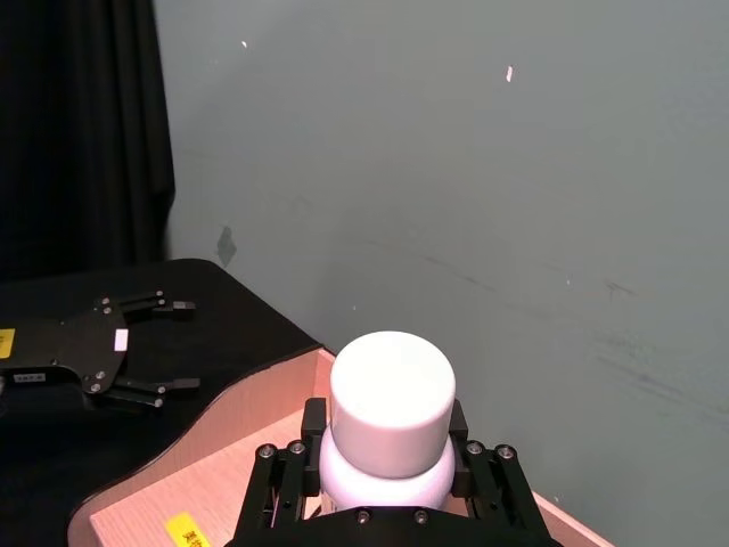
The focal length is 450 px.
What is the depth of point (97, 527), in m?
0.257
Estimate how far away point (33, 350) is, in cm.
30.9
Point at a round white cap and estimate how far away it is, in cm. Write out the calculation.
Pixel: (393, 381)
Opposite edges: (392, 332), (392, 478)
Size in the image = 478 − 332 = 146 px
Real size ≈ 4.1 cm
Distance from the camera = focal length × real size ÷ size in the image = 450 × 4.1 ÷ 146 = 12.6 cm
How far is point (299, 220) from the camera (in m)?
0.628
